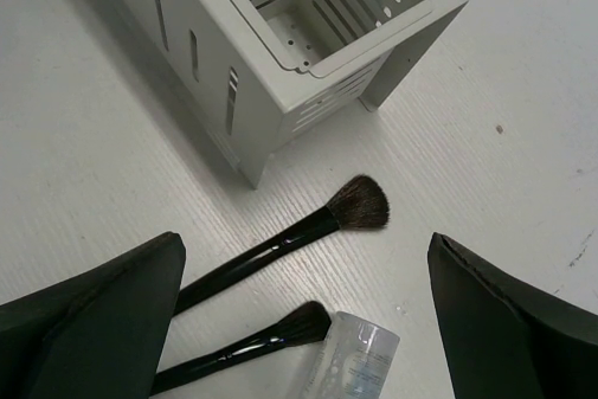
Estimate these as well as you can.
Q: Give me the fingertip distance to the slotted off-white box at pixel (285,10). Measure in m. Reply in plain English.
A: The gap from the gripper tips to the slotted off-white box at pixel (285,10) is around 0.208 meters.
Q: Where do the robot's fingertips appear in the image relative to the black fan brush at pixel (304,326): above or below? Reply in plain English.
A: In the image, the robot's fingertips are above the black fan brush at pixel (304,326).
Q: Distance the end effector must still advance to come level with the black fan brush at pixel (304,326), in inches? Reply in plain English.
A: Depth-wise, along the approach, the black fan brush at pixel (304,326) lies in front of the fingers by 1.3 inches.
